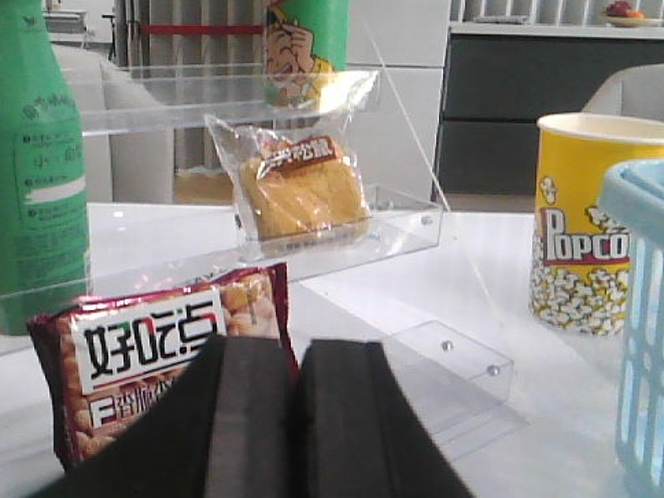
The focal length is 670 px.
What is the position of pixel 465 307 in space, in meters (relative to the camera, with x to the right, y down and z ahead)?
(0.128, 0.056, 0.657)

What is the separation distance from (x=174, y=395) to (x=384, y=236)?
1.315ft

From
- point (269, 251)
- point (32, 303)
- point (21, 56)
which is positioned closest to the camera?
point (21, 56)

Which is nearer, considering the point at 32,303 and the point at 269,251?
the point at 32,303

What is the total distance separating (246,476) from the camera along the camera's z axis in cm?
7.9

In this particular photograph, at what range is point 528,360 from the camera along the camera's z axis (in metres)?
0.567

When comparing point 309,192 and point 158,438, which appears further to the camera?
point 309,192

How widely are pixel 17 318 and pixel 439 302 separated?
42.4 cm

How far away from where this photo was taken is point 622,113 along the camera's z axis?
5.481 ft

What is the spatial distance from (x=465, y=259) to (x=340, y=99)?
12.64 inches

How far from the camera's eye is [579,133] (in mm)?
553

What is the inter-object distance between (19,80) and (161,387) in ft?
0.544

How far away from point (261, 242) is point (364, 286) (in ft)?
0.886

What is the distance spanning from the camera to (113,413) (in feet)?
1.068

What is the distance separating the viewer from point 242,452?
83mm

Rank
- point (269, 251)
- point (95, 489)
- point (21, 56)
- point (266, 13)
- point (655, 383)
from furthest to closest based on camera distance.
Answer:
point (266, 13), point (269, 251), point (655, 383), point (21, 56), point (95, 489)

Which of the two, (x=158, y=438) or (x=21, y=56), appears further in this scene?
(x=21, y=56)

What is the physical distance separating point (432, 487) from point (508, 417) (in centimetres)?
43.1

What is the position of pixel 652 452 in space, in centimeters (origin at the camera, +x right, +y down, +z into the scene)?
(17.6, 11.2, 38.6)

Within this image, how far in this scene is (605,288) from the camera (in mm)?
593

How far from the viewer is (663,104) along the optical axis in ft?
5.462

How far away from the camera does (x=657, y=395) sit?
1.222ft

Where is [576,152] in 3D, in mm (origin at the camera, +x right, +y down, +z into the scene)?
(198, -78, 559)
